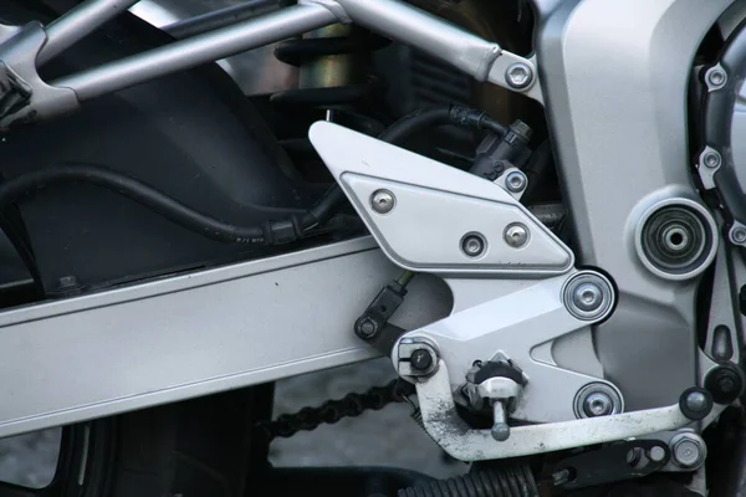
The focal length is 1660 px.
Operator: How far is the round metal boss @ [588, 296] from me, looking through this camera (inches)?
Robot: about 45.2 inches
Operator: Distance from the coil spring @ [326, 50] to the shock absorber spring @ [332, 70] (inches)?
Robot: about 0.7 inches
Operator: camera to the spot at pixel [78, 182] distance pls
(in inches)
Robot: about 47.8 inches
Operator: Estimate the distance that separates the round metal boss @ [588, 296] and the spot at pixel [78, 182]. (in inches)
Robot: about 14.9 inches
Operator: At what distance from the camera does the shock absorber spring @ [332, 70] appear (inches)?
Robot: about 50.7 inches
